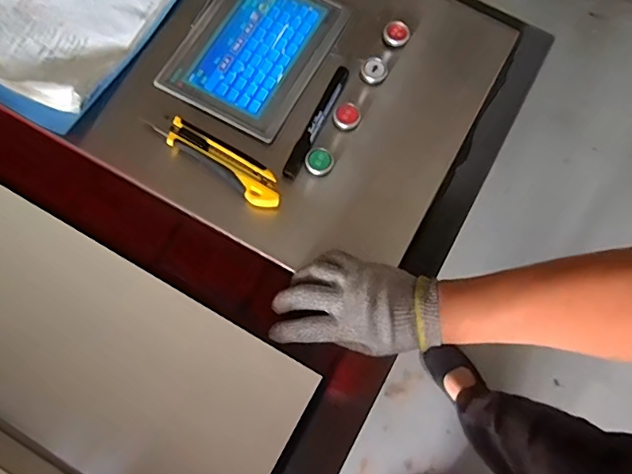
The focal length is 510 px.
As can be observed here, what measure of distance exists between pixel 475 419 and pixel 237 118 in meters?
0.822

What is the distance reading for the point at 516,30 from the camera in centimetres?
59.3

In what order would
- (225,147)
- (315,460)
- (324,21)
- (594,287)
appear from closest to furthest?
1. (594,287)
2. (315,460)
3. (225,147)
4. (324,21)

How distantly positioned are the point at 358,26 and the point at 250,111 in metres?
0.164

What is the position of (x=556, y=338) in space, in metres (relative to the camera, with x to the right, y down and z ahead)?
(0.180, 0.076, 0.393)

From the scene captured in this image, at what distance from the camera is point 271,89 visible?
0.545 metres

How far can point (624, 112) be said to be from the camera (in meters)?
1.444

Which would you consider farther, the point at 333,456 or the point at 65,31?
the point at 65,31

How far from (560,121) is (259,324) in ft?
4.108

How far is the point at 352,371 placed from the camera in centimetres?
48.2

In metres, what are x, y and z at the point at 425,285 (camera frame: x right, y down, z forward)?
(0.100, 0.045, 0.473)

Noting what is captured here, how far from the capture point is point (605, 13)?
1.531 m

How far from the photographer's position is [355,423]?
47.9 cm

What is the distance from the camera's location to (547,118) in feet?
4.665

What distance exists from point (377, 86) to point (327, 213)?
0.156 meters

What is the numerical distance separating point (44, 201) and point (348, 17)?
1.266ft

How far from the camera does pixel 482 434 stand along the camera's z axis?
3.362 feet

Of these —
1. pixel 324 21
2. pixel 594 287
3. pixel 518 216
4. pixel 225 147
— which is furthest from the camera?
pixel 518 216

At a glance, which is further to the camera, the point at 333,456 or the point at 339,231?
the point at 339,231

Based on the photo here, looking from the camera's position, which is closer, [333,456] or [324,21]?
[333,456]

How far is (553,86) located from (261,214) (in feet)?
4.089

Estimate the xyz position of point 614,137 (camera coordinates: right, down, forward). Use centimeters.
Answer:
(80.5, -27.0, 142.7)

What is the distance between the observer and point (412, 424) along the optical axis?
1.167m
